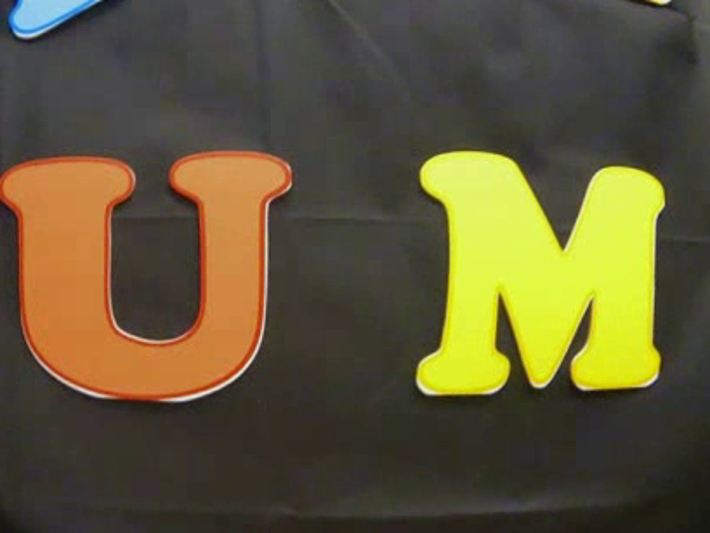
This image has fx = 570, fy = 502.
Query: Depth reading at point column 217, row 138? A rough figure will do.
Result: 54 cm
Query: How much distance lies between point column 73, row 54 and point column 565, row 370, point to point? A rough figure will do.
Result: 67 cm
Query: How far apart are point column 585, row 287 and point column 96, row 424 in real space, point to point? A rough figure will do.
Result: 58 cm
Query: How do point column 96, row 424 and point column 565, row 370 compare, which is closer to the camera?
Result: point column 96, row 424
Query: Depth to point column 585, row 287, please. A rough figure will do.
Result: 60 cm
Query: From this vantage point, how far off is point column 73, row 54? A rough figure will do.
Result: 51 cm
